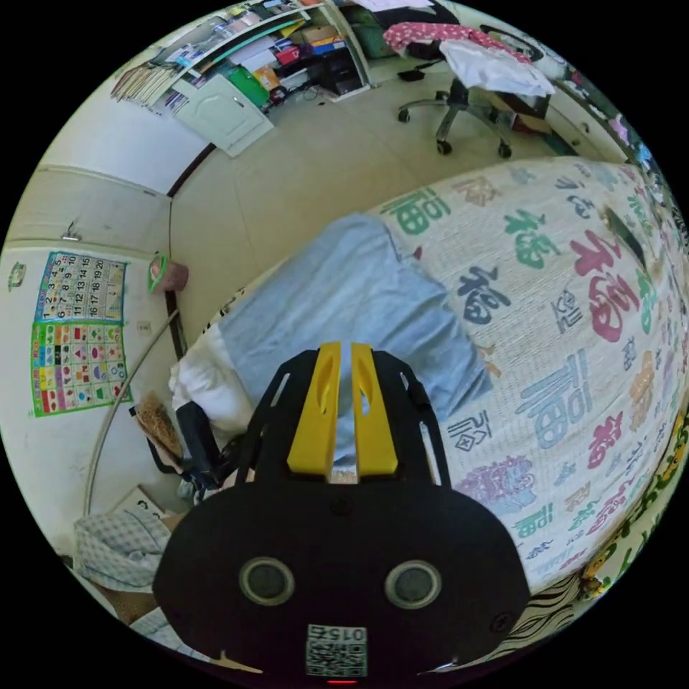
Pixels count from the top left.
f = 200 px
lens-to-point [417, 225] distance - 21.4 centimetres.
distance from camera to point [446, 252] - 20.4 centimetres.
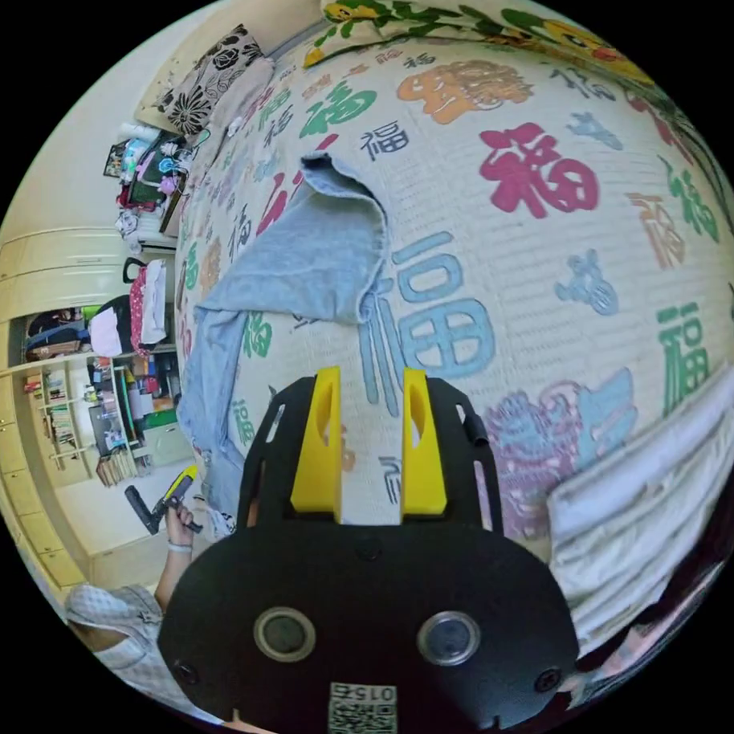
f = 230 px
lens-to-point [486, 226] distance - 16.6 centimetres.
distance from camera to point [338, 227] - 24.2 centimetres.
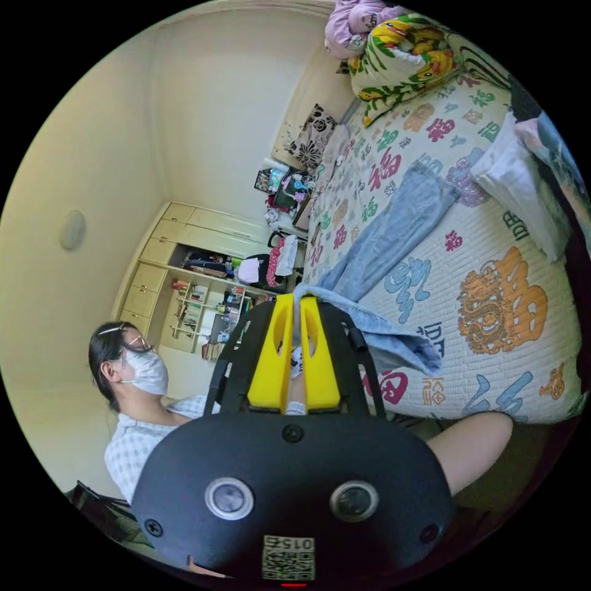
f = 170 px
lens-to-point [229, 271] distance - 284.6 centimetres.
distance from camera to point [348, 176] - 93.0 centimetres.
